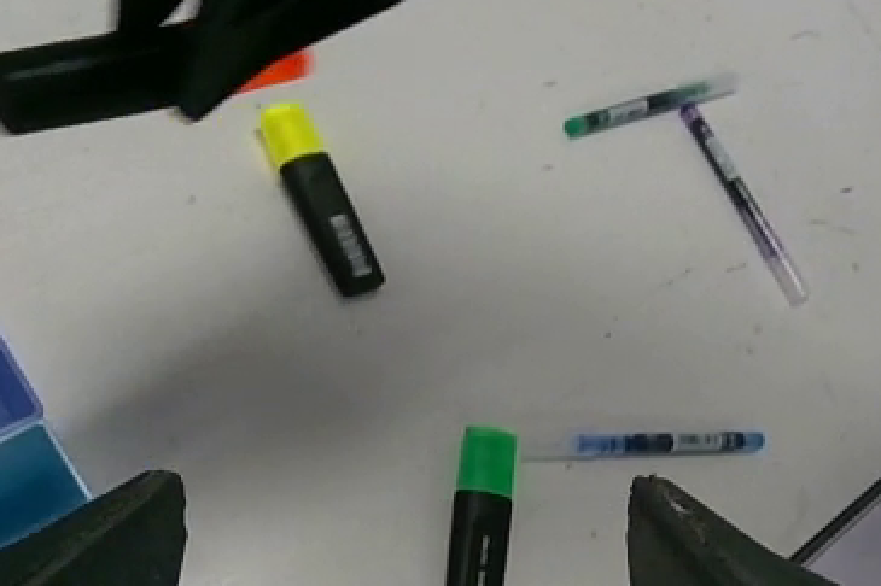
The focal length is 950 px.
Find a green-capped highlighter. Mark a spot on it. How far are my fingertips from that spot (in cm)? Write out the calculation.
Where the fingertips would meet: pixel (401, 494), depth: about 14.9 cm
Green-capped highlighter: pixel (476, 543), depth: about 41.9 cm
Ahead = object depth - fingertip depth = 41.9 - 14.9 = 27.0 cm
Right of the fingertips: about 2.4 cm
Down from the fingertips: about 5.2 cm
Distance = sqrt(ahead^2 + right^2 + down^2) = sqrt(27.0^2 + 2.4^2 + 5.2^2) = 27.6 cm
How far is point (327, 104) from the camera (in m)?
0.502
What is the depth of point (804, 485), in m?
0.509
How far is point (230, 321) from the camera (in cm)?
43.6
